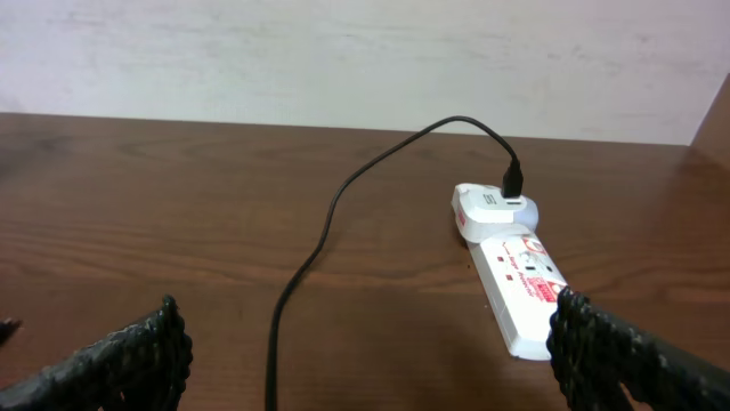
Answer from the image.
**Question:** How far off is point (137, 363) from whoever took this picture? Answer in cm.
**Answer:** 7.7

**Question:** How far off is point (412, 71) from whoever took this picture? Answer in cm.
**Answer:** 55.9

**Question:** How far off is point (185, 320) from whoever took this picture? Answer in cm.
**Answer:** 27.9

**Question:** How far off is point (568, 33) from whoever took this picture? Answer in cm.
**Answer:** 53.0

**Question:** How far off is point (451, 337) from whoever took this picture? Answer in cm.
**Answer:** 27.8

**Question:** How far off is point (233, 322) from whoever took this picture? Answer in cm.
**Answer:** 28.0

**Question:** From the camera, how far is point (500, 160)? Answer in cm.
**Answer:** 53.4

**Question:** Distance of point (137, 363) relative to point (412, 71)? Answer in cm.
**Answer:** 55.0

